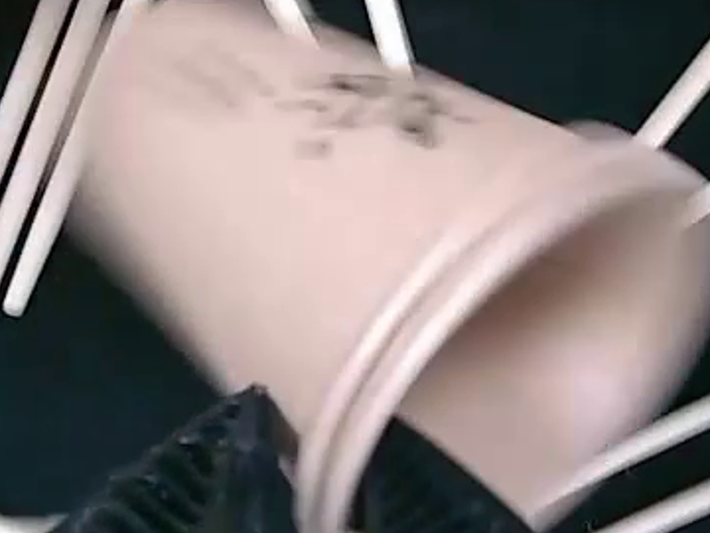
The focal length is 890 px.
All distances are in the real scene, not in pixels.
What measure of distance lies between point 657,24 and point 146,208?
0.118m

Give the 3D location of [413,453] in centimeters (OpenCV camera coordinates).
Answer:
(0.8, 2.4, 11.6)

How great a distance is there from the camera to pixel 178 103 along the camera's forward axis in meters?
0.164

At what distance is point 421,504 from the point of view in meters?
0.107

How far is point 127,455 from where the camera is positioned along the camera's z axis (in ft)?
0.701

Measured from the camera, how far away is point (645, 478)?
22.7cm

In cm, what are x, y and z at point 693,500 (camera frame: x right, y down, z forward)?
(8.7, 6.0, 22.9)

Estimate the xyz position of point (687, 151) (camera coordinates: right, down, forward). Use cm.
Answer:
(7.6, -2.6, 20.8)

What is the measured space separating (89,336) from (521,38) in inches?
4.64

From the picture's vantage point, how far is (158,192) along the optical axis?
162 millimetres

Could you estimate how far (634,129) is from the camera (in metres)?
0.205

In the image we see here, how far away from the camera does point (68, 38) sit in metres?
0.186

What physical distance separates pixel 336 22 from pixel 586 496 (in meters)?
0.131

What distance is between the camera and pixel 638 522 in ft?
0.750

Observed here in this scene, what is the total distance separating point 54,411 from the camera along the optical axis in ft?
0.688

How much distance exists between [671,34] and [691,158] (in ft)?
0.093

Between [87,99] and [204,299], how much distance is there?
64mm
